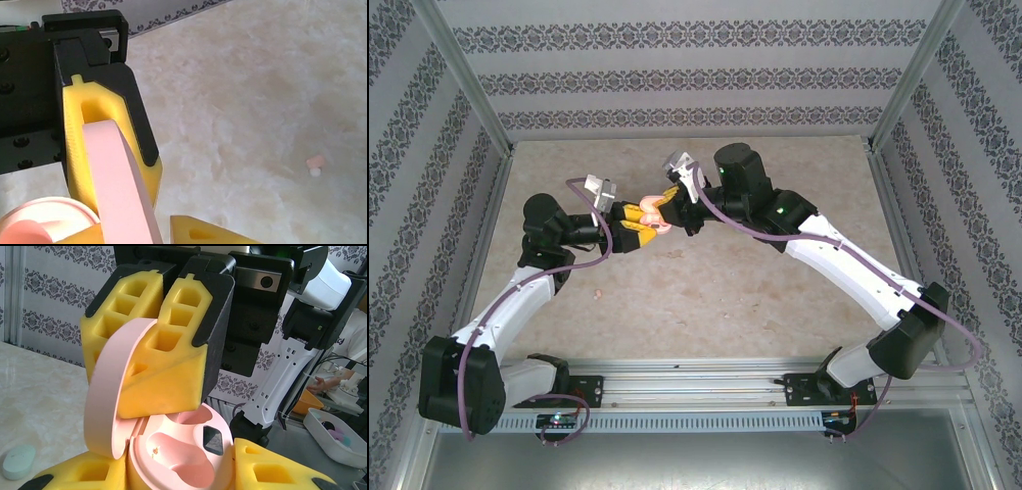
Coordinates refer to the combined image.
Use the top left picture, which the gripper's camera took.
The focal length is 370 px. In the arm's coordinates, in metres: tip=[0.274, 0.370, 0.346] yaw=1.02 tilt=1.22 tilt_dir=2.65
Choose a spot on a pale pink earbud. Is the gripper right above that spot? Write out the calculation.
Pale pink earbud: at (314, 164)
Spot straight below the gripper: (160, 232)
Offset right in the picture ≈ 0.141 m
Offset up in the picture ≈ 0.211 m
Picture right, in the arm's axes = (cos(yaw), sin(yaw)) = (cos(1.02), sin(1.02)) = (0.523, 0.852)
Picture up, in the arm's axes = (-sin(yaw), cos(yaw)) = (-0.852, 0.523)
Move = offset right · picture right + offset up · picture up = 0.141 · (0.523, 0.852) + 0.211 · (-0.852, 0.523) = (-0.106, 0.230) m
Goal = tip + move = (0.274, 0.370) + (-0.106, 0.230) = (0.168, 0.600) m
Length of the move = √((-0.106)² + 0.230²) = 0.253 m
Lined up (within 0.02 m)? 0.253 ≥ 0.02, so no
